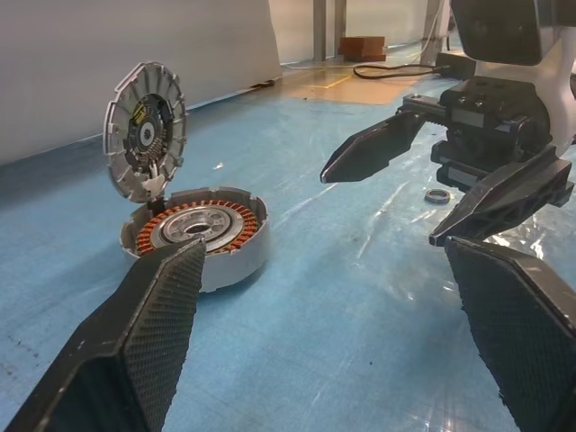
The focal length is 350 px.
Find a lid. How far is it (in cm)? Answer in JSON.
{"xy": [145, 121], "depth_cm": 22.6}
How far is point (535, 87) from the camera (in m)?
0.18
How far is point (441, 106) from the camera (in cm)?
19.2
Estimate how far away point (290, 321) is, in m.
0.19
